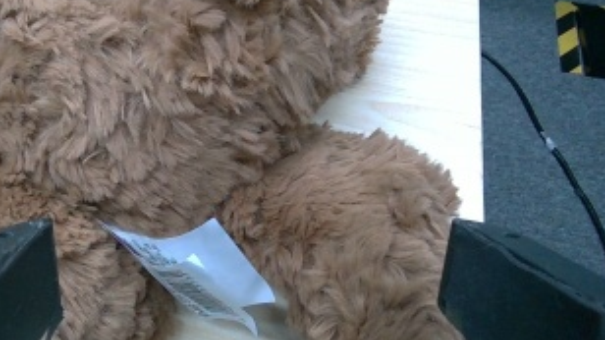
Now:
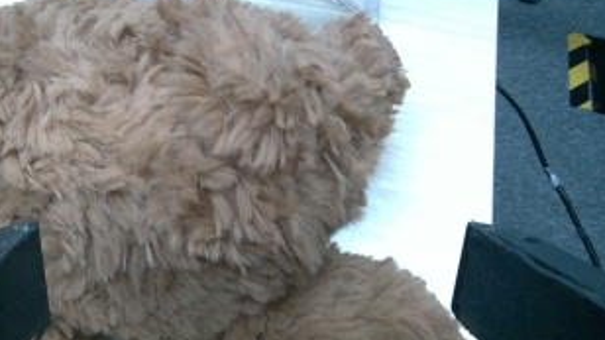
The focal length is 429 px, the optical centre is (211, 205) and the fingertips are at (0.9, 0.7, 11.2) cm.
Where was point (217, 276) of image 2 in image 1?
[212, 125]
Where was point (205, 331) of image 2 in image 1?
[205, 199]
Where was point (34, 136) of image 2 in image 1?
out of view
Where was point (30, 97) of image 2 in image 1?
out of view
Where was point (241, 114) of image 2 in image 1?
out of view
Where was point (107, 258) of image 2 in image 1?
[105, 111]
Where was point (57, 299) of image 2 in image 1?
[60, 161]
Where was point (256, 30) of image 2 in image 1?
out of view
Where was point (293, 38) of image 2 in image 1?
out of view
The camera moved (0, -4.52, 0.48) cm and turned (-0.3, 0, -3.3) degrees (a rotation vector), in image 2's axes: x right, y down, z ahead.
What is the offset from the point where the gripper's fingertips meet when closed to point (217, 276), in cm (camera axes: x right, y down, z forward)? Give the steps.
In image 1: (212, 125)
Lens distortion: small
Without the rotation = (212, 125) rotated by (0.3, 0, 3.3) degrees = (217, 123)
Shift in y = 123 - 276 = -153 px
Pixels from centre = 123 - 205 = -82 px
Depth = (focal length * move down - pixels from centre * move ahead) / shift = (429 * (-4.52) - (-82) * 0.48) / (-153) = (-1939.08 - (-39.36)) / (-153) = -1899.72 / (-153) = 12.4 cm
Right of the camera = (x - centre x) * depth / focal length = (217 - 211) * 12.4 / 429 = 0.2 cm
Down from the camera = (y - centre y) * depth / focal length = (276 - 205) * 12.4 / 429 = 2.1 cm
From the fingertips = (right, down, depth) - fingertips = (0.2, 2.1, 12.4) - (0.9, 0.7, 11.2) = (-0.7, 1.4, 1.2) cm
Between the fingers? maybe
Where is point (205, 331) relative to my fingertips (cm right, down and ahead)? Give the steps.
In image 1: (205, 199)
Lens distortion: small
Without the rotation = (205, 199) rotated by (0.3, 0, 3.3) degrees = (205, 196)
Shift in y = 196 - 331 = -135 px
Pixels from centre = 196 - 205 = -9 px
Depth = (focal length * move down - pixels from centre * move ahead) / shift = (429 * (-4.52) - (-9) * 0.48) / (-135) = (-1939.08 - (-4.32)) / (-135) = -1934.76 / (-135) = 14.3 cm
Right of the camera = (x - centre x) * depth / focal length = (205 - 211) * 14.3 / 429 = -0.2 cm
Down from the camera = (y - centre y) * depth / focal length = (331 - 205) * 14.3 / 429 = 4.2 cm
From the fingertips = (right, down, depth) - fingertips = (-0.2, 4.2, 14.3) - (0.9, 0.7, 11.2) = (-1.1, 3.5, 3.1) cm
Between the fingers? no
